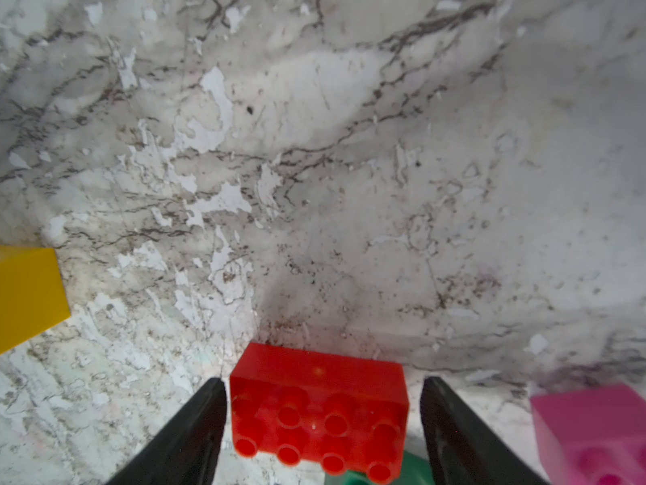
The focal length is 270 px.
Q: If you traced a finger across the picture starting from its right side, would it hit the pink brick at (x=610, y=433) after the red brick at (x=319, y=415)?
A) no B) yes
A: A) no
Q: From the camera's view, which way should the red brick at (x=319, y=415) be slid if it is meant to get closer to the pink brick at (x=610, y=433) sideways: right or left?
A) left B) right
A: B) right
